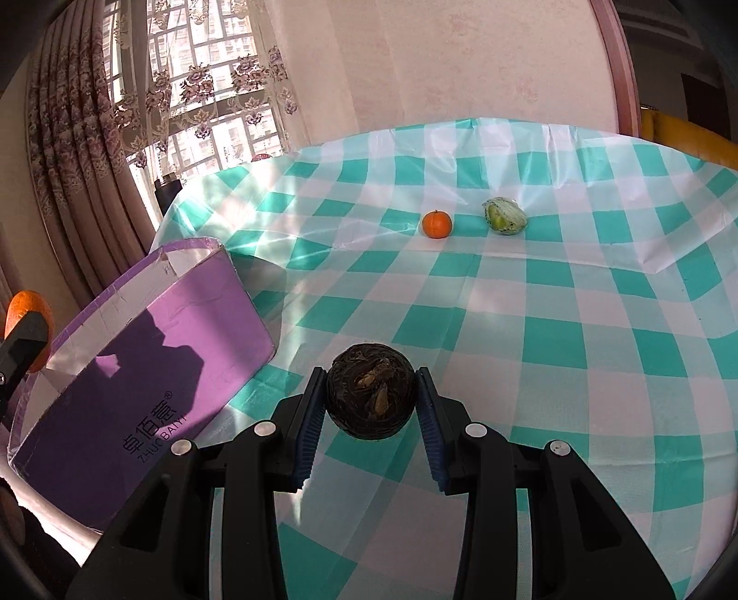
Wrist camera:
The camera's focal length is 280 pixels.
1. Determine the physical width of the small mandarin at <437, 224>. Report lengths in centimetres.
approximately 5 cm
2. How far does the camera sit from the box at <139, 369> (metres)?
approximately 0.15 m
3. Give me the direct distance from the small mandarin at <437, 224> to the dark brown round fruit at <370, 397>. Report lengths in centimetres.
approximately 33 cm
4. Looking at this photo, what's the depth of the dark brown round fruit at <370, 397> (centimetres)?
approximately 10 cm
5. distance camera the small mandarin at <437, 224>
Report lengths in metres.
approximately 0.39 m
